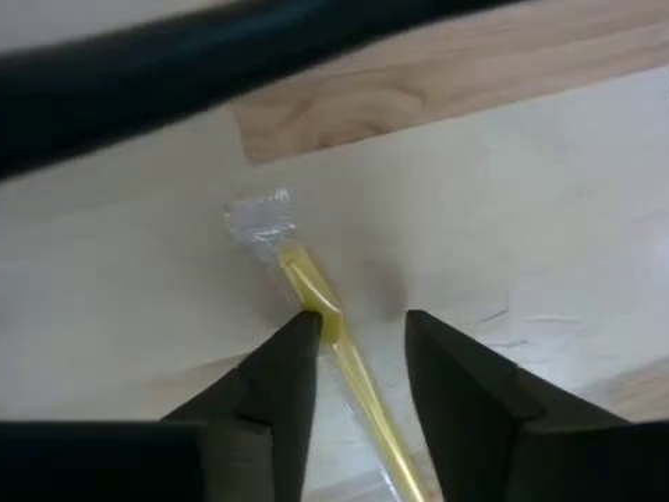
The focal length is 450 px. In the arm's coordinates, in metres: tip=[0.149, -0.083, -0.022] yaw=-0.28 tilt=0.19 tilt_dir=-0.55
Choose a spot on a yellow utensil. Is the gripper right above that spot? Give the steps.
Yellow utensil: pixel (340, 354)
Where the gripper would land: (361, 329)
Gap right in the picture ≈ -0.005 m
Gap up in the picture ≈ -0.007 m
Picture right, in the arm's axes = (cos(yaw), sin(yaw)) = (cos(-0.28), sin(-0.28)) = (0.961, -0.276)
Picture up, in the arm's axes = (-sin(yaw), cos(yaw)) = (0.276, 0.961)
Move = gap right × picture right + gap up × picture up = -0.005 × (0.961, -0.276) + (-0.007) × (0.276, 0.961) = (-0.007, -0.005) m
New position = tip + move = (0.149, -0.083) + (-0.007, -0.005) = (0.142, -0.088) m
Length of the move = √((-0.007)² + (-0.005)²) = 0.009 m
Lined up (within 0.02 m)? 0.009 < 0.02, so yes
